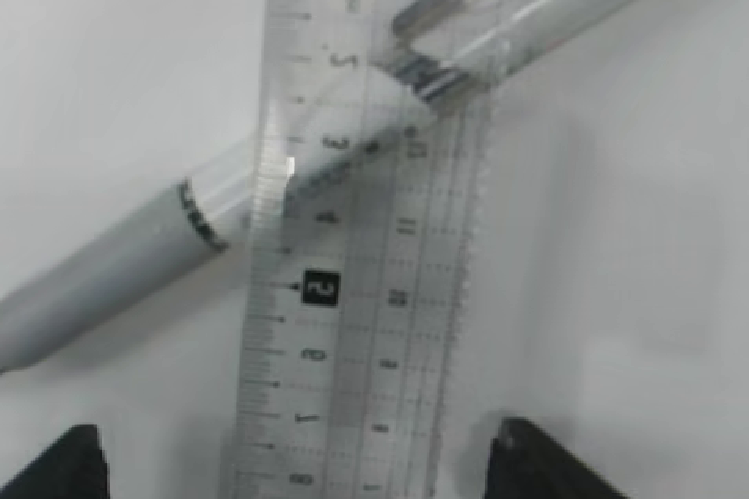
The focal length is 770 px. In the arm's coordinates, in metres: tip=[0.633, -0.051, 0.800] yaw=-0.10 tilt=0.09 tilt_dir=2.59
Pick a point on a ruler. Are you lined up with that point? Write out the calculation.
Ruler: at (347, 328)
Going straight down, the gripper lands at: (293, 443)
Offset right in the picture ~ 0.008 m
Offset up in the picture ~ 0.022 m
Picture right, in the arm's axes = (cos(yaw), sin(yaw)) = (cos(-0.10), sin(-0.10)) = (0.995, -0.100)
Picture up, in the arm's axes = (-sin(yaw), cos(yaw)) = (0.100, 0.995)
Move = offset right * picture right + offset up * picture up = 0.008 * (0.995, -0.100) + 0.022 * (0.100, 0.995) = (0.010, 0.021) m
Target = tip + move = (0.633, -0.051) + (0.010, 0.021) = (0.643, -0.030) m
Length of the move = sqrt(0.010**2 + 0.021**2) = 0.023 m
Lined up (within 0.02 m)? 0.023 >= 0.02, so no
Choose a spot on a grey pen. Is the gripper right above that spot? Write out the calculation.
Grey pen: at (109, 273)
Going straight down, the gripper lands at: (293, 443)
Offset right in the picture ~ -0.027 m
Offset up in the picture ~ 0.028 m
Picture right, in the arm's axes = (cos(yaw), sin(yaw)) = (cos(-0.10), sin(-0.10)) = (0.995, -0.100)
Picture up, in the arm's axes = (-sin(yaw), cos(yaw)) = (0.100, 0.995)
Move = offset right * picture right + offset up * picture up = -0.027 * (0.995, -0.100) + 0.028 * (0.100, 0.995) = (-0.024, 0.031) m
Target = tip + move = (0.633, -0.051) + (-0.024, 0.031) = (0.609, -0.020) m
Length of the move = sqrt((-0.024)**2 + 0.031**2) = 0.039 m
Lined up (within 0.02 m)? 0.039 >= 0.02, so no
